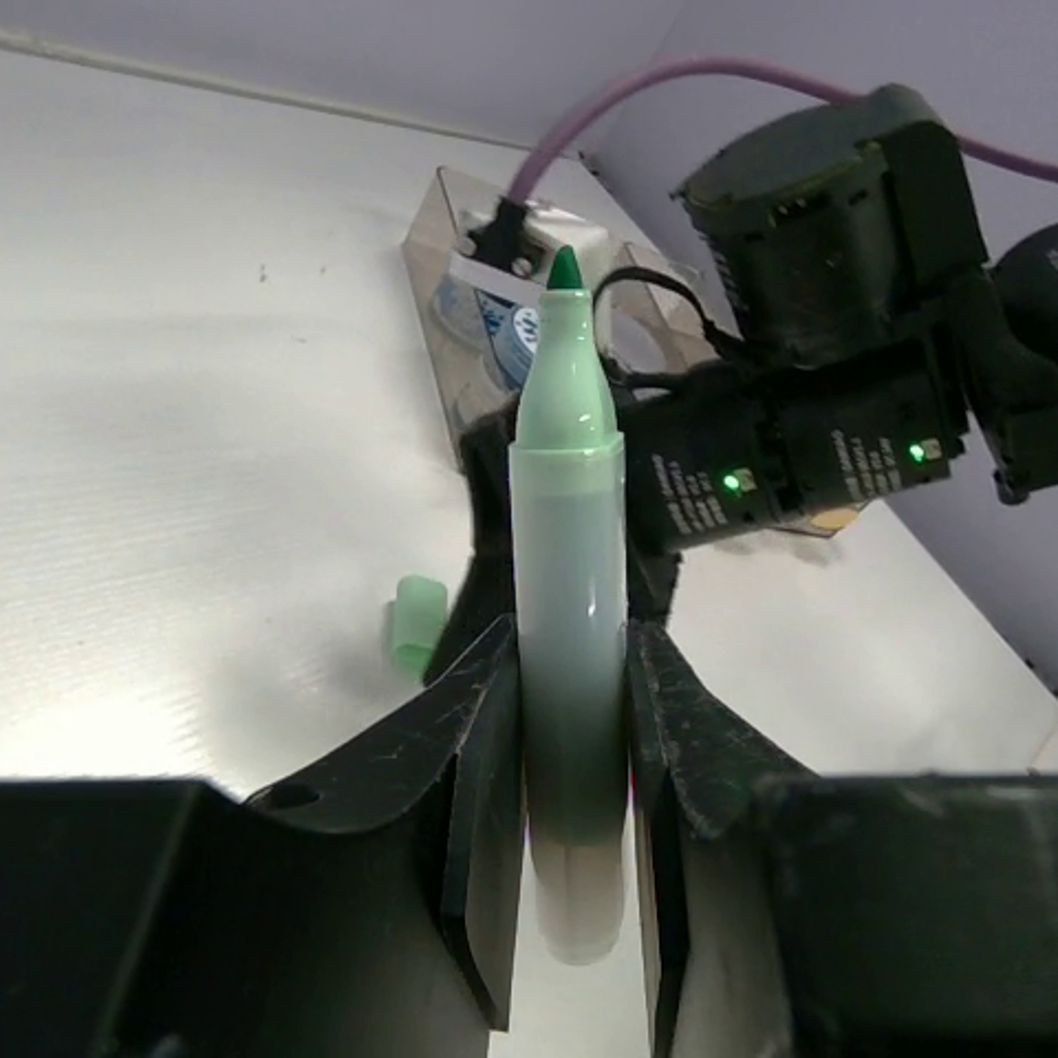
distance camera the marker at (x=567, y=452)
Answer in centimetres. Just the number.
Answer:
10.9
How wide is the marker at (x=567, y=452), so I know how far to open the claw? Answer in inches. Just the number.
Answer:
0.6
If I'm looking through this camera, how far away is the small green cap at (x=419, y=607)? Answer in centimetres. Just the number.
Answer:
38.5
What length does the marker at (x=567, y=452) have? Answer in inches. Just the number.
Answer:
3.8
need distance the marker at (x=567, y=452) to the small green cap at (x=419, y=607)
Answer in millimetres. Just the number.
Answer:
290
